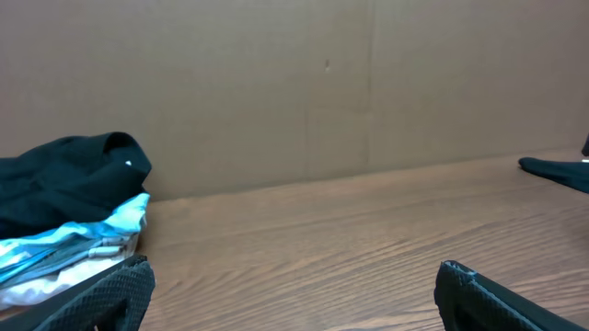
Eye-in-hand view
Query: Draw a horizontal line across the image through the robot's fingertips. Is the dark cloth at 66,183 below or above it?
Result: Above.
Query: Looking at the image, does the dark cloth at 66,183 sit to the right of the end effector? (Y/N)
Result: N.
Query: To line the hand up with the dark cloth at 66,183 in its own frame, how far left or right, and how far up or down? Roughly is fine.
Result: 30 centimeters left; 12 centimeters down.
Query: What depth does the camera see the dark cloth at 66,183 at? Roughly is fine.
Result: Around 39 centimeters.
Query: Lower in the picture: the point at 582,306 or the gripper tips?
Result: The point at 582,306.
